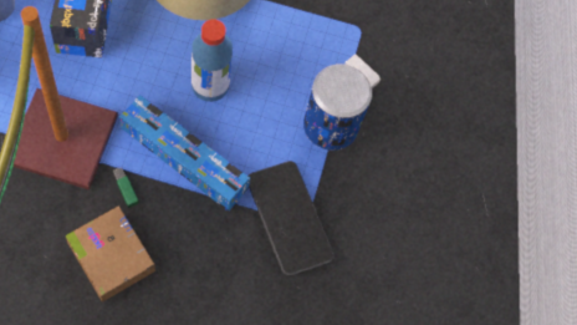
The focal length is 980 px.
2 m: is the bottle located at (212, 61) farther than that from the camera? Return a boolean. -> false
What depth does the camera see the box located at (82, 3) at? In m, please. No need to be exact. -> 1.3 m
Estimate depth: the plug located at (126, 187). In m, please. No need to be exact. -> 1.2 m
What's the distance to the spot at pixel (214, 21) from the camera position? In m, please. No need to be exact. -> 1.2 m
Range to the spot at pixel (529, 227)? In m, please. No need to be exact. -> 1.3 m
